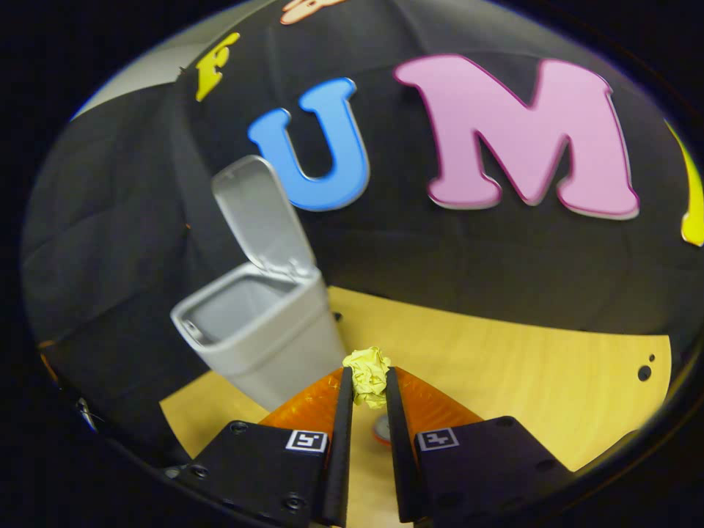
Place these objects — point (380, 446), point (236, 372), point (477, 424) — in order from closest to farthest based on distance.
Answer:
point (477, 424) < point (236, 372) < point (380, 446)

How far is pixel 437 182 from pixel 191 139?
1050mm

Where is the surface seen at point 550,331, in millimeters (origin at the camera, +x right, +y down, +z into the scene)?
(447, 170, 370)

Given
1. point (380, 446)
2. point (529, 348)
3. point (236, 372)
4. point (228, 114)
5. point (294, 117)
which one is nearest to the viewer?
point (236, 372)

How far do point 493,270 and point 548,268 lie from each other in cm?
11.2

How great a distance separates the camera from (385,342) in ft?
1.71

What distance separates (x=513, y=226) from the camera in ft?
1.04

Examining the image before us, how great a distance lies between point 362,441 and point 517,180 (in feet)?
1.76

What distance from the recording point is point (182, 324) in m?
0.27

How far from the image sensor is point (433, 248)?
0.45 meters

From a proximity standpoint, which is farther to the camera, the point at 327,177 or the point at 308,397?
the point at 327,177

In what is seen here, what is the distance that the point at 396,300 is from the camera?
641mm

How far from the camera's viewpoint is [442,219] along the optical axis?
1.311 ft

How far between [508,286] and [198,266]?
3.654 feet

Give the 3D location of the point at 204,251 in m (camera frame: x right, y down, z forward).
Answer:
(-0.652, -0.068, 0.889)

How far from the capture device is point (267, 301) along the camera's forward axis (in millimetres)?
467

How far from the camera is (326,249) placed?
0.67 meters

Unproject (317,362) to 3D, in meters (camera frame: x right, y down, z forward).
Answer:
(-0.053, 0.164, 0.317)

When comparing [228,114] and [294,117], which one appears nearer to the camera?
[294,117]

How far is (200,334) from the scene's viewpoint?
23.8 cm

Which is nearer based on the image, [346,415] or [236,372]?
[346,415]

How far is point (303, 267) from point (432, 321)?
14.27 inches

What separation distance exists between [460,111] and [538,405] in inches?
21.98
